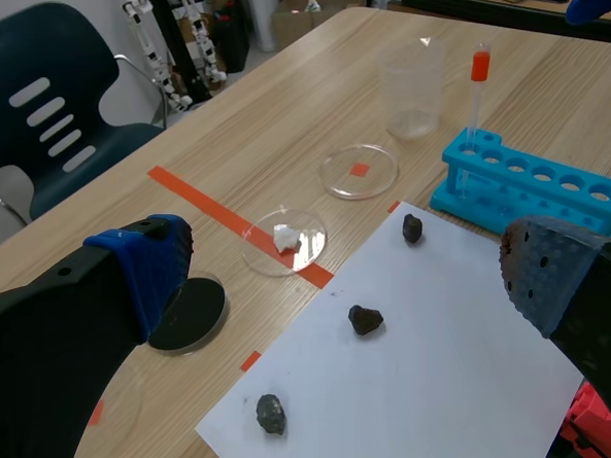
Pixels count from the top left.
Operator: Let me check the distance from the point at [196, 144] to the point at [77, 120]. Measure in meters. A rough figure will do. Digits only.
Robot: 0.75
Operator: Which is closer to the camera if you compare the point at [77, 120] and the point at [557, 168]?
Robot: point at [557, 168]
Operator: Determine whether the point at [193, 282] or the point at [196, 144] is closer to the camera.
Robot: point at [193, 282]
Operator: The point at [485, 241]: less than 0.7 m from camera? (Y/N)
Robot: Y
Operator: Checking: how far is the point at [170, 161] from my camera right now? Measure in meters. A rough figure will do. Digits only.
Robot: 0.57
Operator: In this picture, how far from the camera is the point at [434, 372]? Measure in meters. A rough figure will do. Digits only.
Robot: 0.31
